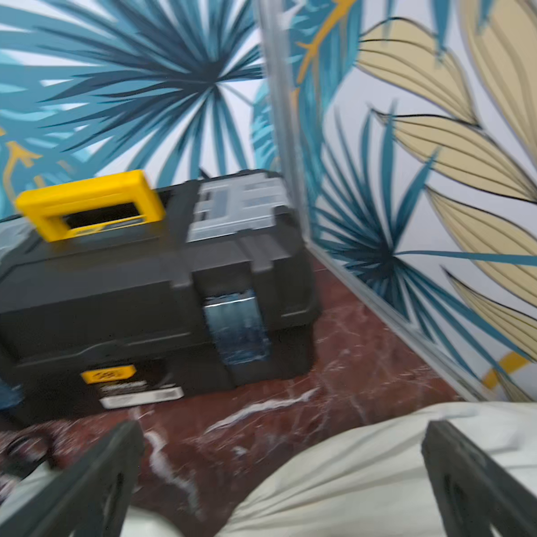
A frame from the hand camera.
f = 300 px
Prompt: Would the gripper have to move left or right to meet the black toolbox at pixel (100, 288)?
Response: Left.

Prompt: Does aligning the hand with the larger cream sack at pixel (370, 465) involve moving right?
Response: Yes.

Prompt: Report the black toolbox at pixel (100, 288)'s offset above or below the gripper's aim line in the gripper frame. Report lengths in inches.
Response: 1.9 inches down.

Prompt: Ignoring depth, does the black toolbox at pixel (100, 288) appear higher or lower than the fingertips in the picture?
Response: Higher.

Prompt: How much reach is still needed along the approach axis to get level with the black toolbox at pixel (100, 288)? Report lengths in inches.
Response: 6.4 inches.

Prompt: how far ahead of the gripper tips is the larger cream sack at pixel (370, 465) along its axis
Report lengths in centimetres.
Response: 6.8 centimetres.

